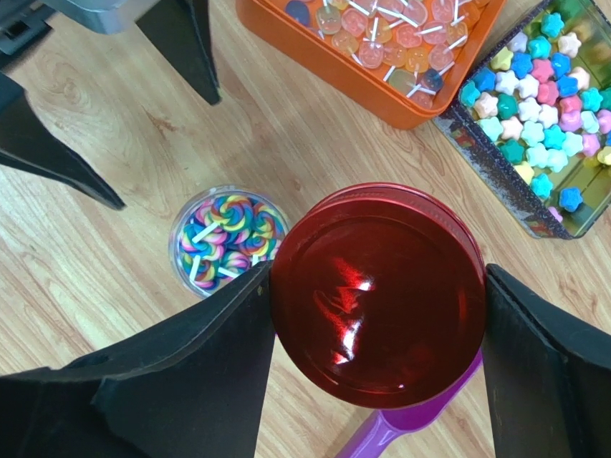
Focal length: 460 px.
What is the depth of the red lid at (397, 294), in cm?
12.8
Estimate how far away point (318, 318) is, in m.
0.130
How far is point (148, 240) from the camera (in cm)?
34.6
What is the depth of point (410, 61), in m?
0.405
